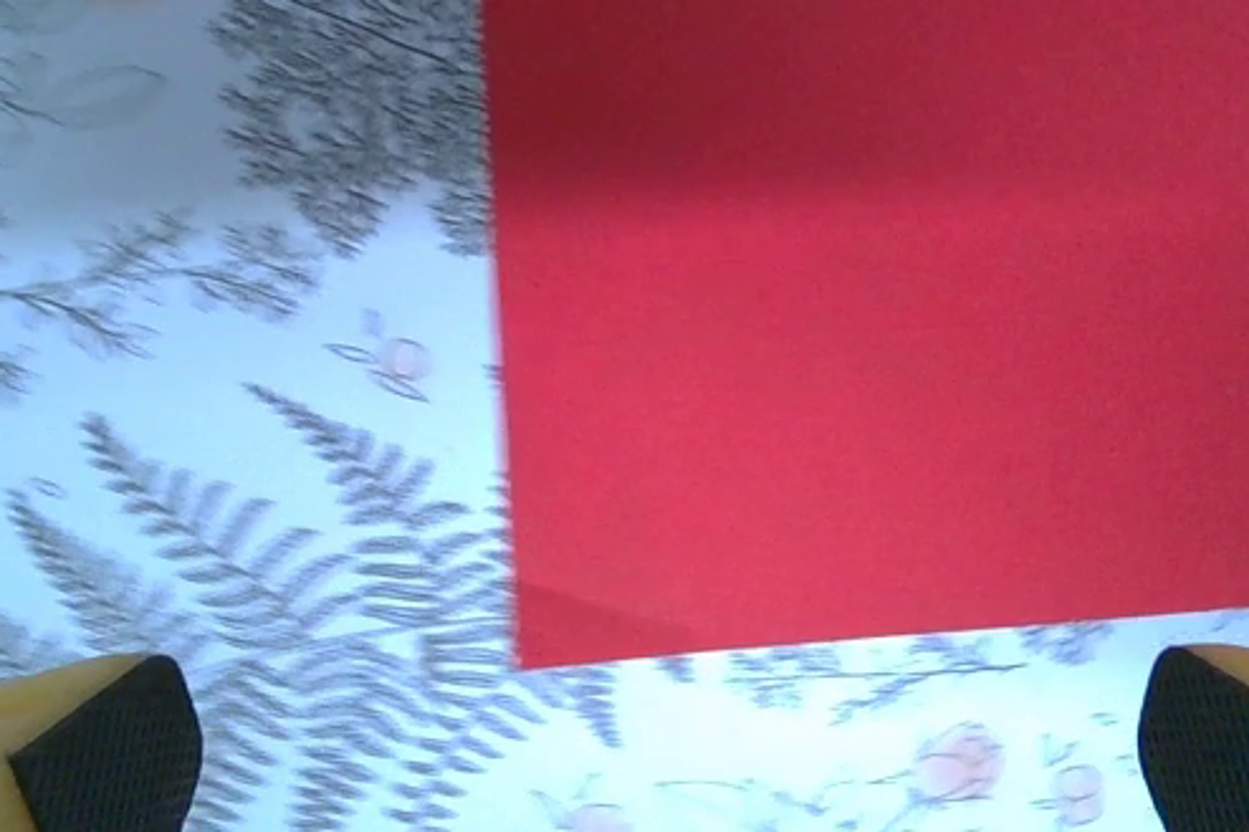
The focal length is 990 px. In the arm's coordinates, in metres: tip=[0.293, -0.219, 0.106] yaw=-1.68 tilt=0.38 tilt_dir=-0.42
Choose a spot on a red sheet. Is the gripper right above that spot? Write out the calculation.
Red sheet: at (972, 87)
Where the gripper would land: (606, 474)
Offset right in the picture ~ 0.070 m
Offset up in the picture ~ 0.071 m
Picture right, in the arm's axes = (cos(yaw), sin(yaw)) = (cos(-1.68), sin(-1.68)) = (-0.109, -0.994)
Picture up, in the arm's axes = (-sin(yaw), cos(yaw)) = (0.994, -0.109)
Move = offset right * picture right + offset up * picture up = 0.070 * (-0.109, -0.994) + 0.071 * (0.994, -0.109) = (0.063, -0.077) m
New position = tip + move = (0.293, -0.219) + (0.063, -0.077) = (0.356, -0.296) m
Length of the move = sqrt(0.063**2 + (-0.077)**2) = 0.099 m
Lined up (within 0.02 m)? 0.099 >= 0.02, so no
